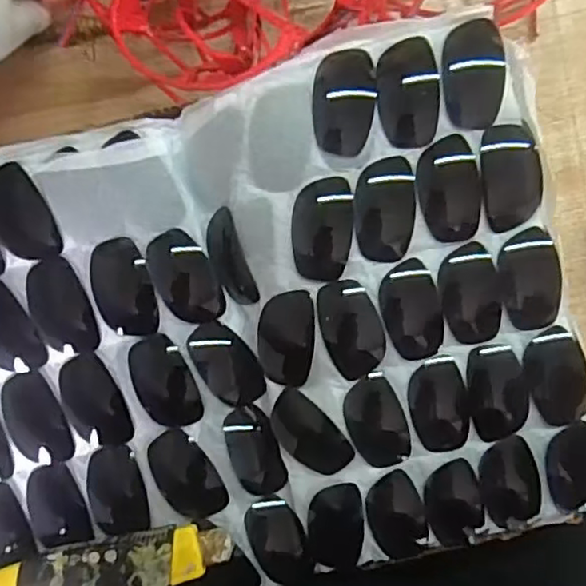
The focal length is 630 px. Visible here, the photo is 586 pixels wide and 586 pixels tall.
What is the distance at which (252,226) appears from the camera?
34.9cm

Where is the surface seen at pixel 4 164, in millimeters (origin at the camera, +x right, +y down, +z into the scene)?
(-159, -70, 355)

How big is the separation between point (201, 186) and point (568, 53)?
287 mm

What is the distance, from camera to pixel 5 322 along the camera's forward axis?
1.244ft

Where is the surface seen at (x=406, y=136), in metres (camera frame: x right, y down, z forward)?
(0.066, -0.090, 0.372)

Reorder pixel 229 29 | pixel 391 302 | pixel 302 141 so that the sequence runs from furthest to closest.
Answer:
pixel 229 29, pixel 391 302, pixel 302 141

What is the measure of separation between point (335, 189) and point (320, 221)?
0.02 metres

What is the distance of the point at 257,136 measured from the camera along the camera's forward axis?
343 mm

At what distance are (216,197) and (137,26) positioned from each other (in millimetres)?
132

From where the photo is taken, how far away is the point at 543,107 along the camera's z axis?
1.504 feet

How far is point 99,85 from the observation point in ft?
1.53

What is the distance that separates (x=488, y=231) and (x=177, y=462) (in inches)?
9.09

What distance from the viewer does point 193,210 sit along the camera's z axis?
0.36 m

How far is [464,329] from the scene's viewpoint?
37.8cm

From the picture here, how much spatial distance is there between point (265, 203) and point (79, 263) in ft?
0.36

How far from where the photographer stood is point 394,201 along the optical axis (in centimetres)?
36.7

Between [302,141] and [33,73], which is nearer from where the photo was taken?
[302,141]

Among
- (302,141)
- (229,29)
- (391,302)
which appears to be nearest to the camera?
(302,141)

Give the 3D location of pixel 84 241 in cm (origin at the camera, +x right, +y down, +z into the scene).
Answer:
(-11.7, -2.8, 35.6)

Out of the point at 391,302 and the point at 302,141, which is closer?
the point at 302,141

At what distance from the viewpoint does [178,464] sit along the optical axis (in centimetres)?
38.7

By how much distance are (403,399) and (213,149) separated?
0.573ft

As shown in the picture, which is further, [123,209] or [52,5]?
[52,5]
